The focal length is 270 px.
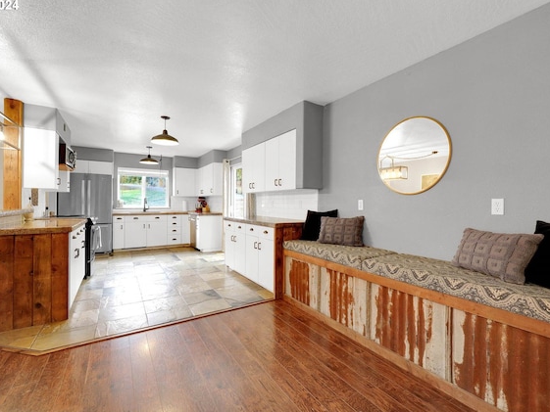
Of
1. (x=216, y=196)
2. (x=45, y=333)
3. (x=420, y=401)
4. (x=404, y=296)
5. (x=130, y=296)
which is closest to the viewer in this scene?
(x=420, y=401)

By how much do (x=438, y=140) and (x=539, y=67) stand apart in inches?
30.2

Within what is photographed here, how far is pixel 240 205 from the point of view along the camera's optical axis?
6.51 m

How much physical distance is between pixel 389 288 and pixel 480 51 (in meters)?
2.01

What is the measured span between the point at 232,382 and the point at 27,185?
3.99 metres

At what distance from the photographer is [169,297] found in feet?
11.6

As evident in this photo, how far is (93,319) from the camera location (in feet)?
9.50

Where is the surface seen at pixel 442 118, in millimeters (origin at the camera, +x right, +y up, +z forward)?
(1477, 767, 2329)

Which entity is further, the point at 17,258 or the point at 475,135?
the point at 17,258

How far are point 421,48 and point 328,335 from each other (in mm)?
2704

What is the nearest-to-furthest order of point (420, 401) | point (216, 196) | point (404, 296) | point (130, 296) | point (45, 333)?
point (420, 401), point (404, 296), point (45, 333), point (130, 296), point (216, 196)

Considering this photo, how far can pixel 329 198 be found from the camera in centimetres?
356

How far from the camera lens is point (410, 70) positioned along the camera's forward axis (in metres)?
2.60

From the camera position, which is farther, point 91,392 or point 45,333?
point 45,333

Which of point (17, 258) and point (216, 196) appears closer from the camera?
point (17, 258)

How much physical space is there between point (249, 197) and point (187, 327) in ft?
9.90

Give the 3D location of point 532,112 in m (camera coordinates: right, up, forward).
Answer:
(1.78, 0.65, 1.80)

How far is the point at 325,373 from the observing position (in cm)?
196

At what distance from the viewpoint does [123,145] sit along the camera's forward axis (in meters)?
6.60

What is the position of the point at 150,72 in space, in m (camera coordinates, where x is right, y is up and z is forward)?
(-1.29, 1.39, 2.92)

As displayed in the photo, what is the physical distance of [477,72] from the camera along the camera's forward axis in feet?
6.88

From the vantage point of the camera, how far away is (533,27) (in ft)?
5.91

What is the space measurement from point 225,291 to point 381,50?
3.29 meters
